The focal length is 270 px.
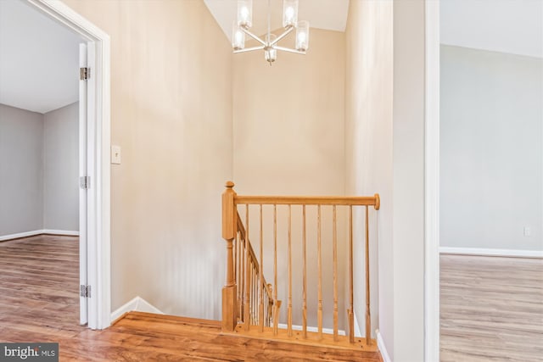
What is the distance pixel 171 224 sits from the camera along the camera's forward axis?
8.94ft

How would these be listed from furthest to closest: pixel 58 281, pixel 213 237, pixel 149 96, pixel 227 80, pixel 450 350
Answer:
pixel 227 80 → pixel 213 237 → pixel 58 281 → pixel 149 96 → pixel 450 350

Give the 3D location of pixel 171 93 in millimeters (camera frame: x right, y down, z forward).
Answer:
(-987, -865, 2709)

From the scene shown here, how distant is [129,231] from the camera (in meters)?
2.11

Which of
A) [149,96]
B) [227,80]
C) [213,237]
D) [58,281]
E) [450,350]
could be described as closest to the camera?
[450,350]

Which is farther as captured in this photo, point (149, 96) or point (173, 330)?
point (149, 96)

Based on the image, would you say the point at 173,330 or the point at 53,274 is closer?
the point at 173,330

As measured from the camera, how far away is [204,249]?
3.49 meters

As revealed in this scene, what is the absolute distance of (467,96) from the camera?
4.10 metres

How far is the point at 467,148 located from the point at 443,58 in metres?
1.43

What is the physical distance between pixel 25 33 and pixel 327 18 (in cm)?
388

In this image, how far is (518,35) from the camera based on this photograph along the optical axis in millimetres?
3670

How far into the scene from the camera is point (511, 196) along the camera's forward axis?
401 centimetres

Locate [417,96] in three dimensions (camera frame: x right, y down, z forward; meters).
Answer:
(0.75, -0.44, 1.41)

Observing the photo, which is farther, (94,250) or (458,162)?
(458,162)

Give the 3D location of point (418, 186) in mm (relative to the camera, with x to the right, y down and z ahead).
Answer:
(754, 26, 1402)

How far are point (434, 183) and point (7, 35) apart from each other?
14.7 feet

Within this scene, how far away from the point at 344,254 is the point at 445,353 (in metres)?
2.72

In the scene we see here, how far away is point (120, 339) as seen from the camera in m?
1.73

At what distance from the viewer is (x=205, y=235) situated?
3.57 metres

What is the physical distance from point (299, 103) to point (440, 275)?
318 cm

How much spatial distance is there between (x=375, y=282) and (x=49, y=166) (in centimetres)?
643

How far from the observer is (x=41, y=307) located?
221 centimetres
